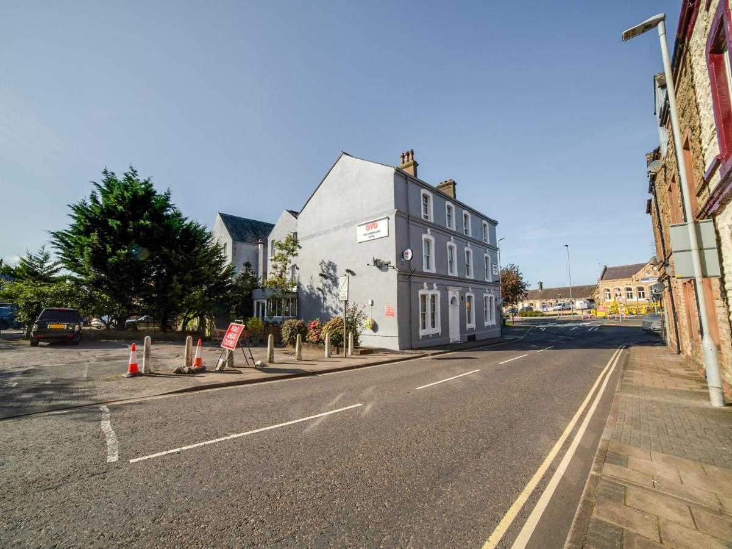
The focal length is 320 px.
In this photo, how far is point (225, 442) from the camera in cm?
492

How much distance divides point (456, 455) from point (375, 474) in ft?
4.21

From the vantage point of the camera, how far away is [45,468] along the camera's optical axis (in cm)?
407

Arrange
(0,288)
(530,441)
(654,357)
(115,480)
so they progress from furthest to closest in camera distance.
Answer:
(0,288), (654,357), (530,441), (115,480)

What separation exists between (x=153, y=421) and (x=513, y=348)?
17994 mm

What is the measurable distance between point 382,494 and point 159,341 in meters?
21.7

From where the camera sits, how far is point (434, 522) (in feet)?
10.1

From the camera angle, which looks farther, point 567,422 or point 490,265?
point 490,265

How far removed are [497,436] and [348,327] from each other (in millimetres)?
11893

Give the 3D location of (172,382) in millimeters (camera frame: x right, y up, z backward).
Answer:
(-5372, -2991, -8938)

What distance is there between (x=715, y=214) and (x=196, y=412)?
11.7m

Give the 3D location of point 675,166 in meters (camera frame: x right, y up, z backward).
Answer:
(10.22, 3.56, -10.63)

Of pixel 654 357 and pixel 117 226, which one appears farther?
pixel 117 226

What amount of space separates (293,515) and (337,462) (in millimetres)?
1173

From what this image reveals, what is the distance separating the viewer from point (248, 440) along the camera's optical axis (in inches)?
196

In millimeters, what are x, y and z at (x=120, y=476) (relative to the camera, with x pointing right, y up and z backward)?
(-2970, -2443, -3887)

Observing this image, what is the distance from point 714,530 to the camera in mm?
2869

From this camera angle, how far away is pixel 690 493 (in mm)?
3479

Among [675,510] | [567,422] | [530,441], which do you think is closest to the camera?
[675,510]

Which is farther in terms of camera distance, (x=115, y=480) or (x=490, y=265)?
(x=490, y=265)

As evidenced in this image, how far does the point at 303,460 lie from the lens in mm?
4320

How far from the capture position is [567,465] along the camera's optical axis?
4.30 metres

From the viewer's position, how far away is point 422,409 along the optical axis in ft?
22.0
